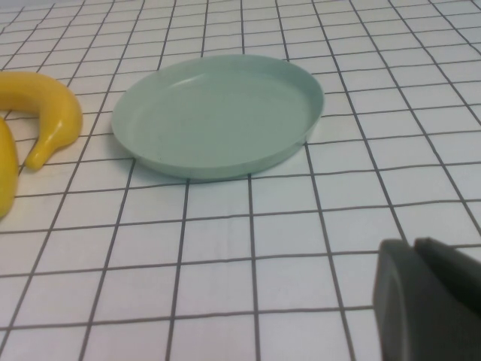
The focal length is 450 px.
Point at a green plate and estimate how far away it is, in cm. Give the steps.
Location: (228, 116)
Edges: (113, 128), (323, 107)
Apparent span = √((323 − 113)² + (128 − 107)²) = 211 px
Real span ≈ 18.3 cm
Depth = focal length × real span / apparent span = 450 × 18.3 / 211 = 39.0 cm
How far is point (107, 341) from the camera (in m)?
0.25
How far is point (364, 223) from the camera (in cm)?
30.5
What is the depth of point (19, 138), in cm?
41.6
